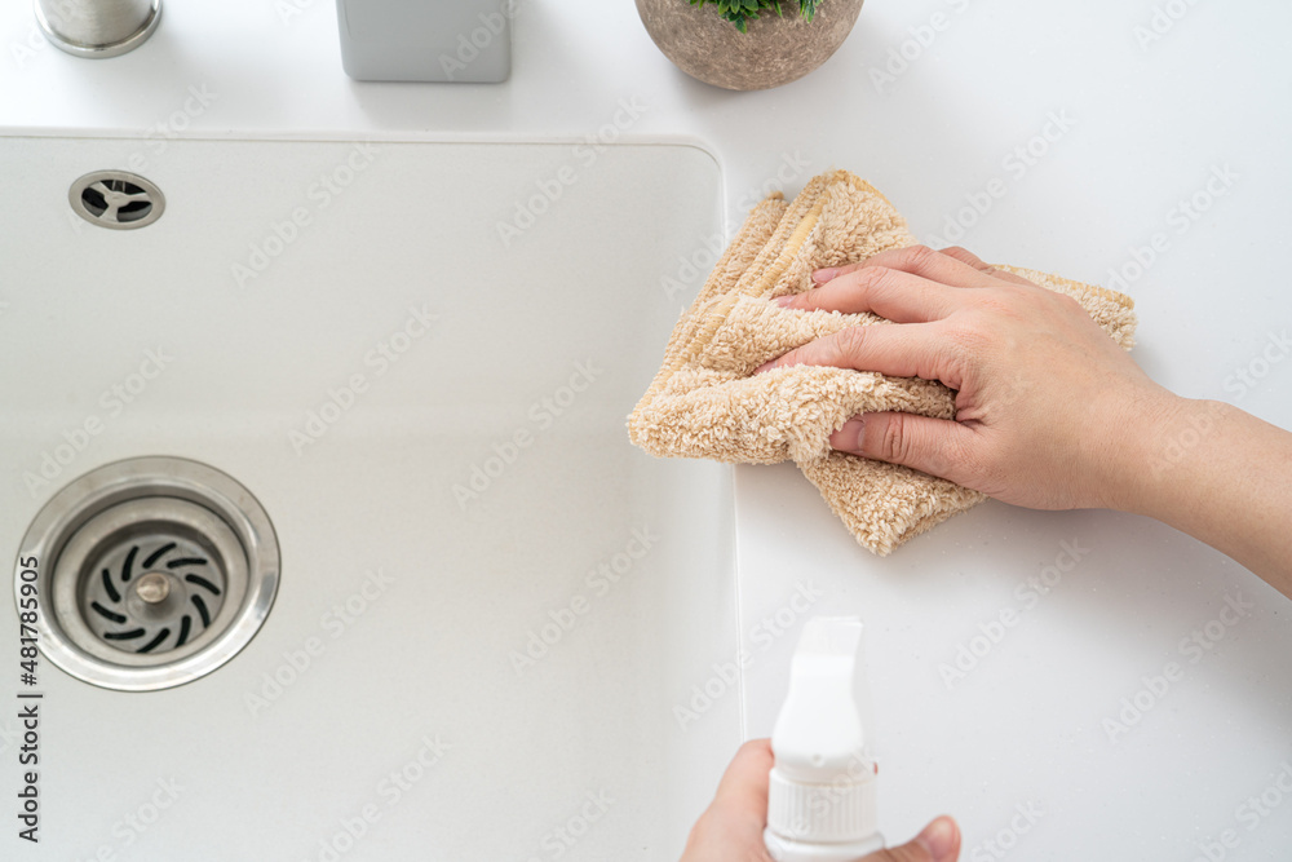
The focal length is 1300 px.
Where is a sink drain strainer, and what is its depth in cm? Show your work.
Pixel: (149, 571)
Edges: (20, 605), (273, 535)
Size in pixels = √((273 − 20)² + (605 − 535)²) = 263 px
Real size ≈ 11.4 cm
Depth = focal length × real size / size in pixels = 1300 × 11.4 / 263 = 56.3 cm
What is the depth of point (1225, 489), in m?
0.40
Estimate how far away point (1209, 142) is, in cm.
49.9
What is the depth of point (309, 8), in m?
0.49
